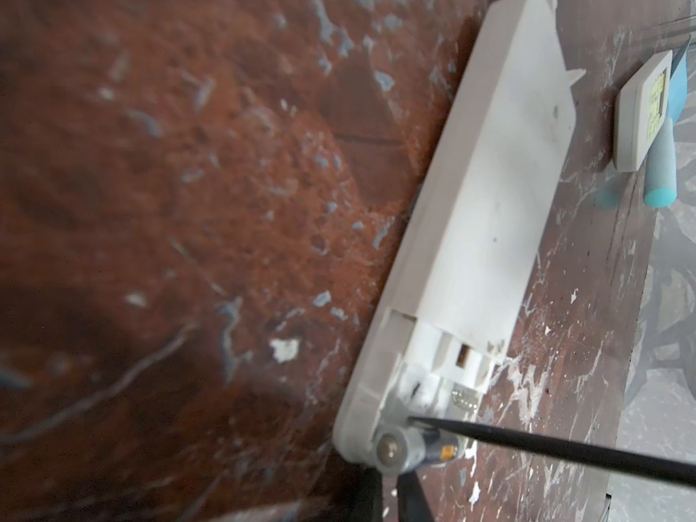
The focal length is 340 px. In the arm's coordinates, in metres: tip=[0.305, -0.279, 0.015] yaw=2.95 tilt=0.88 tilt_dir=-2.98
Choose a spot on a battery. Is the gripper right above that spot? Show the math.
Battery: pixel (411, 444)
Spot straight below the gripper: (372, 480)
Gap right in the picture ≈ -0.006 m (measured parallel to the ground, though from here the point appears right of the landing spot)
Gap up in the picture ≈ 0.021 m
Picture right, in the arm's axes = (cos(yaw), sin(yaw)) = (cos(2.95), sin(2.95)) = (-0.982, 0.190)
Picture up, in the arm's axes = (-sin(yaw), cos(yaw)) = (-0.190, -0.982)
Move = gap right × picture right + gap up × picture up = -0.006 × (-0.982, 0.190) + 0.021 × (-0.190, -0.982) = (0.002, -0.022) m
Target = tip + move = (0.305, -0.279) + (0.002, -0.022) = (0.307, -0.301) m
Length of the move = √(0.002² + (-0.022)²) = 0.022 m
Lined up (within 0.02 m)? 0.022 ≥ 0.02, so no
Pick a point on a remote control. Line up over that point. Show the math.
Remote control: pixel (485, 200)
Spot straight below the gripper: (372, 480)
Gap right in the picture ≈ 0.025 m
Gap up in the picture ≈ 0.073 m
Picture right, in the arm's axes = (cos(yaw), sin(yaw)) = (cos(2.95), sin(2.95)) = (-0.982, 0.190)
Picture up, in the arm's axes = (-sin(yaw), cos(yaw)) = (-0.190, -0.982)
Move = gap right × picture right + gap up × picture up = 0.025 × (-0.982, 0.190) + 0.073 × (-0.190, -0.982) = (-0.038, -0.067) m
Target = tip + move = (0.305, -0.279) + (-0.038, -0.067) = (0.267, -0.346) m
Length of the move = √((-0.038)² + (-0.067)²) = 0.077 m
Lined up already (within 0.02 m)? 0.077 ≥ 0.02, so no
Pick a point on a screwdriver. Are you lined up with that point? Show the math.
Screwdriver: pixel (564, 452)
Spot straight below the gripper: (372, 480)
Gap right in the picture ≈ 0.017 m
Gap up in the picture ≈ 0.020 m
Picture right, in the arm's axes = (cos(yaw), sin(yaw)) = (cos(2.95), sin(2.95)) = (-0.982, 0.190)
Picture up, in the arm's axes = (-sin(yaw), cos(yaw)) = (-0.190, -0.982)
Move = gap right × picture right + gap up × picture up = 0.017 × (-0.982, 0.190) + 0.020 × (-0.190, -0.982) = (-0.020, -0.016) m
Target = tip + move = (0.305, -0.279) + (-0.020, -0.016) = (0.285, -0.295) m
Length of the move = √((-0.020)² + (-0.016)²) = 0.026 m
Lined up (within 0.02 m)? 0.026 ≥ 0.02, so no
